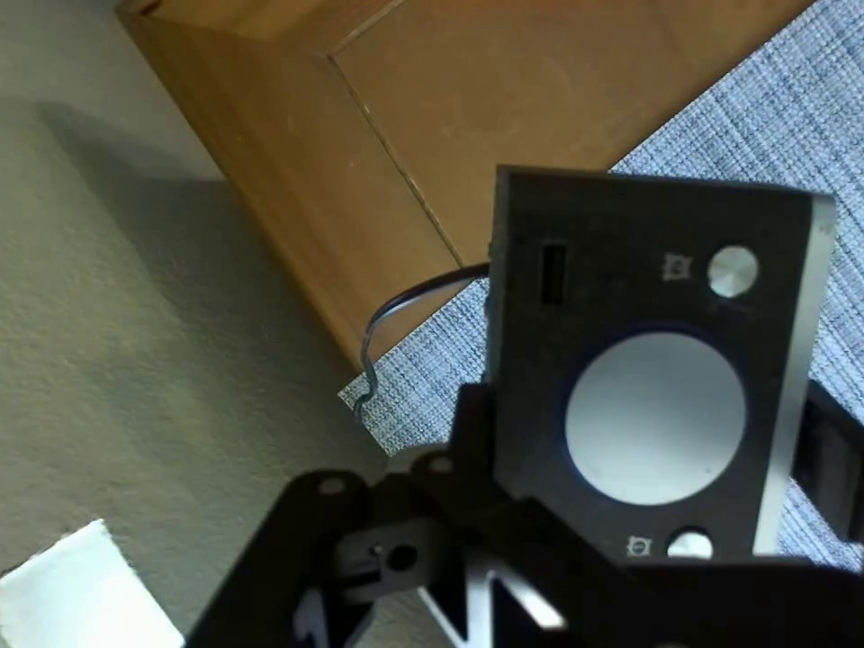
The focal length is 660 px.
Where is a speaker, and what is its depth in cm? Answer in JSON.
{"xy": [661, 273], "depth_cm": 13.4}
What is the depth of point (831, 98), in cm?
30.8
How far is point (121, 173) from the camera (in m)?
0.40
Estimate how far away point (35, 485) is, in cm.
25.8
